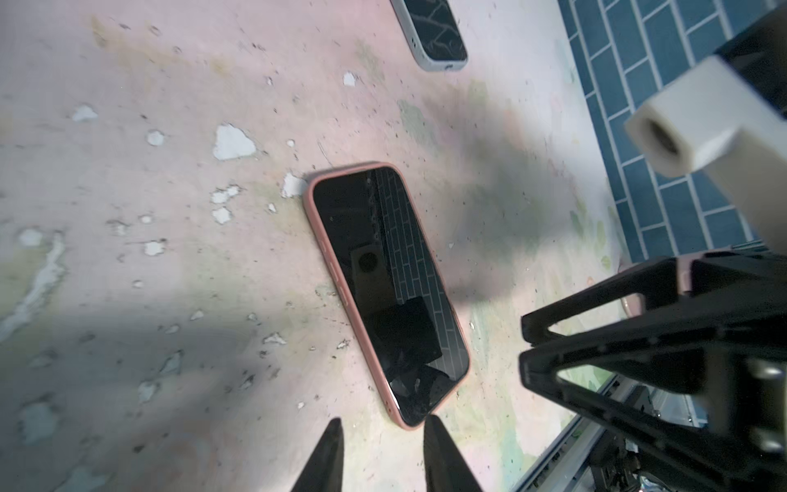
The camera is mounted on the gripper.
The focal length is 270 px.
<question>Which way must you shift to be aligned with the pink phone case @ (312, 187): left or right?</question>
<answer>Left.</answer>
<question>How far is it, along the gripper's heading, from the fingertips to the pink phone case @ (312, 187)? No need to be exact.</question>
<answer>4 inches.</answer>
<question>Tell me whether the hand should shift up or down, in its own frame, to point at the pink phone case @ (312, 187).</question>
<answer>Up.</answer>
